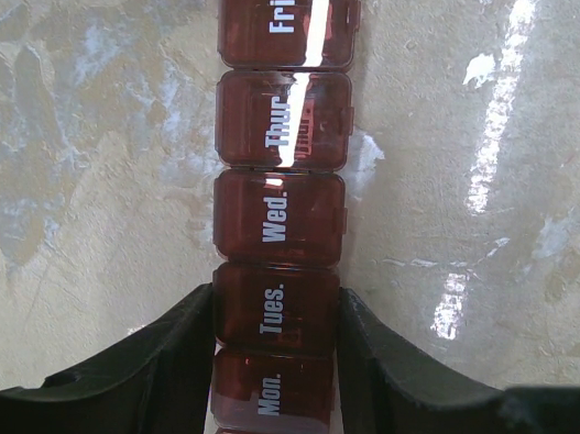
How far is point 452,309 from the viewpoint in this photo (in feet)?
0.475

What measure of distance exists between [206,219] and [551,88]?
12.2cm

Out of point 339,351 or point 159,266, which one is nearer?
point 339,351

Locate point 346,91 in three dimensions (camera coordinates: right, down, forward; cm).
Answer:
(1.6, -3.5, 12.0)

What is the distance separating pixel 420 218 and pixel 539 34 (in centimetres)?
6.7

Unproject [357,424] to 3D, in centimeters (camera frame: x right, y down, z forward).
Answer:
(1.5, 4.7, 9.6)

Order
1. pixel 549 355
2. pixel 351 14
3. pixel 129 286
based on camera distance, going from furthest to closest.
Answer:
pixel 129 286, pixel 549 355, pixel 351 14

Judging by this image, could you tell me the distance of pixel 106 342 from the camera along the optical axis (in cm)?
17.0

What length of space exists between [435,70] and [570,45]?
0.133 feet

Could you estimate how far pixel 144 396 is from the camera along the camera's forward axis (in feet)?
0.246

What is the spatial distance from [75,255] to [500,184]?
15.7 cm

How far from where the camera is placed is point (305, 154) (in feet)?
0.405

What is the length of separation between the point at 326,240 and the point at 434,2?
8.3 centimetres

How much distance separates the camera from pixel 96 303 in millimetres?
168

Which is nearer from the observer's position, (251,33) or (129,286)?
(251,33)

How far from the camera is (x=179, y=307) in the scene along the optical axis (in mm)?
120

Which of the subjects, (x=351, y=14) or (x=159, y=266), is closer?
(x=351, y=14)

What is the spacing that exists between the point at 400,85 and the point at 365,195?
0.123 feet

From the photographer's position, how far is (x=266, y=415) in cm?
13.5

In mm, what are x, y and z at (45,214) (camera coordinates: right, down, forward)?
(-95, -1, 167)

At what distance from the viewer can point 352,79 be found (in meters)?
0.142

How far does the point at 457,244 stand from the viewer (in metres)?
0.142

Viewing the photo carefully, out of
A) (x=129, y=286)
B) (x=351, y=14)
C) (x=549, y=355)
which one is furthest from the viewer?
(x=129, y=286)
